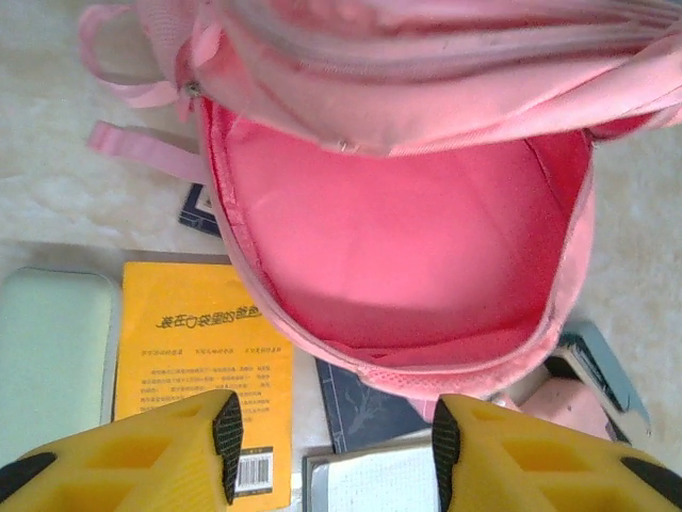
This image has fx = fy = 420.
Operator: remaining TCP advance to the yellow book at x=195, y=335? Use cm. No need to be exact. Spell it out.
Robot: twenty-two centimetres
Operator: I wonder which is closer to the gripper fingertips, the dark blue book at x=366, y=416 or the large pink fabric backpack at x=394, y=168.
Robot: the large pink fabric backpack
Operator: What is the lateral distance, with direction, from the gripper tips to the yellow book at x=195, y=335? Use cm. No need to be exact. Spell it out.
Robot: twelve centimetres to the left
